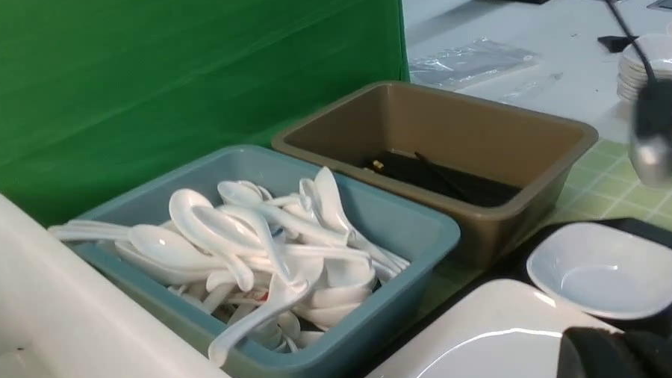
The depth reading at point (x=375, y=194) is six hundred forty millimetres.
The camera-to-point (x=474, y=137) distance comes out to eight hundred twenty-six millimetres.
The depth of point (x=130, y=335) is four hundred fifteen millimetres.
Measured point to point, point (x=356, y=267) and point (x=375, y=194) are ninety-eight millimetres apart.
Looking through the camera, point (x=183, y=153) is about seven hundred thirty millimetres away.
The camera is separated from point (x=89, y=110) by six hundred forty-one millimetres.
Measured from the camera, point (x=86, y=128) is six hundred forty-five millimetres away.
